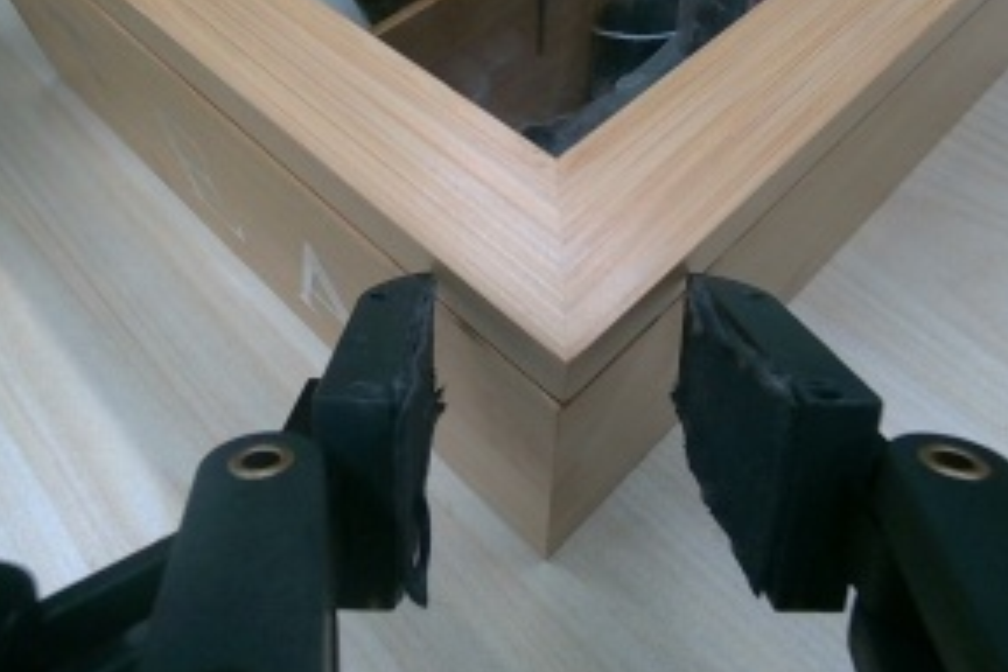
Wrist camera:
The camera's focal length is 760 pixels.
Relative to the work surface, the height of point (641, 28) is 4.4 cm.
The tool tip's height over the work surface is 7.0 cm.
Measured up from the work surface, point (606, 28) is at 4.2 cm.
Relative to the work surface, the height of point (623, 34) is 4.3 cm.
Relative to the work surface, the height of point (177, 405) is 0.0 cm.
